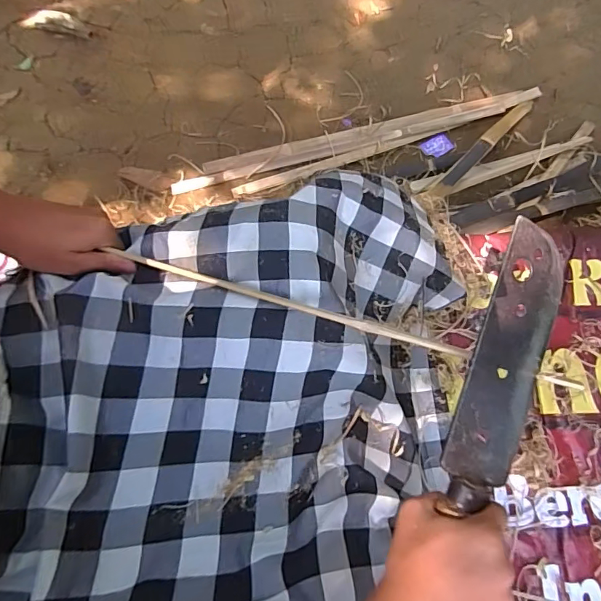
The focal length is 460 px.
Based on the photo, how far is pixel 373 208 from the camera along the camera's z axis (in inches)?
20.51

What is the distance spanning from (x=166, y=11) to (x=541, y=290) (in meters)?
1.50

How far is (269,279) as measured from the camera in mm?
446

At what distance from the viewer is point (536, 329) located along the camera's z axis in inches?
14.45

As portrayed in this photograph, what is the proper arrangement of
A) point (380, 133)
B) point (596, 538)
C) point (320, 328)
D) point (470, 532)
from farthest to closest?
point (380, 133), point (596, 538), point (320, 328), point (470, 532)

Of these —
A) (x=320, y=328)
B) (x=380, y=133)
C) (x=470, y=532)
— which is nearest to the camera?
(x=470, y=532)

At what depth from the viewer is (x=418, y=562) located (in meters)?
0.33

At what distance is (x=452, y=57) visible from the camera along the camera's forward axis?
1.21 meters

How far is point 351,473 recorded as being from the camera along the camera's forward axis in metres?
0.45

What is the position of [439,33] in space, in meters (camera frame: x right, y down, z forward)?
(0.411, -0.796, 1.234)

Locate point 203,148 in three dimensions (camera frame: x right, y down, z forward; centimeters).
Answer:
(-24.7, -40.6, 122.5)

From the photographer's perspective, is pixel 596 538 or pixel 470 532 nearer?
pixel 470 532

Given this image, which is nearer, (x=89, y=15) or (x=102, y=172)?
(x=102, y=172)

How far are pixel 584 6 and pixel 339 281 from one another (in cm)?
137.9

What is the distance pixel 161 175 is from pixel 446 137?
2.460 feet

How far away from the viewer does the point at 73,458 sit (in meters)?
0.41

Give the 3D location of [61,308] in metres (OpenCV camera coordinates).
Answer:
(-0.206, 0.002, 0.451)

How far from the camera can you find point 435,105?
117.5 centimetres

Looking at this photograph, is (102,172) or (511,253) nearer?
(511,253)

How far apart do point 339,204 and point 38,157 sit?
1.07 metres

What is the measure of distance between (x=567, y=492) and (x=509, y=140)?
90.8cm

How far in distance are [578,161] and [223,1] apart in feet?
3.76

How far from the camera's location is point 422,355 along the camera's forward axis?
589 millimetres
